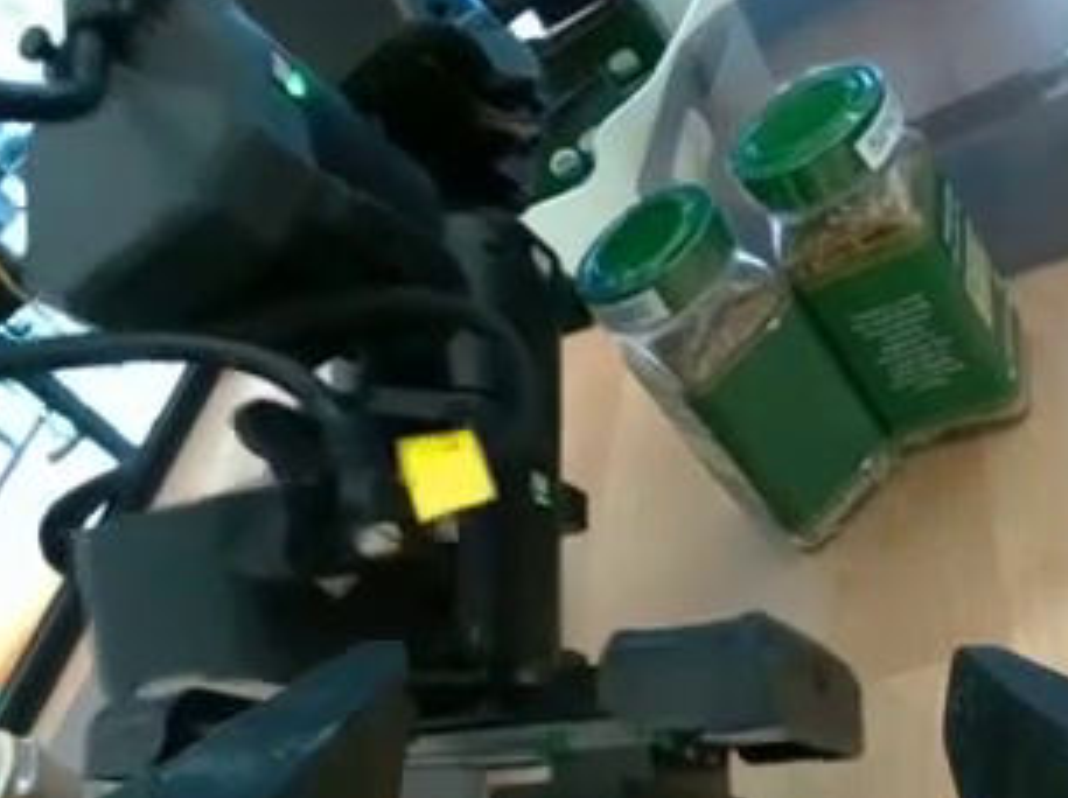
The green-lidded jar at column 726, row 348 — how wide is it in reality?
~0.045 m
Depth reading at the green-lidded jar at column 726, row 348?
~0.302 m
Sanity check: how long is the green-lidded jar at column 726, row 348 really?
~0.110 m
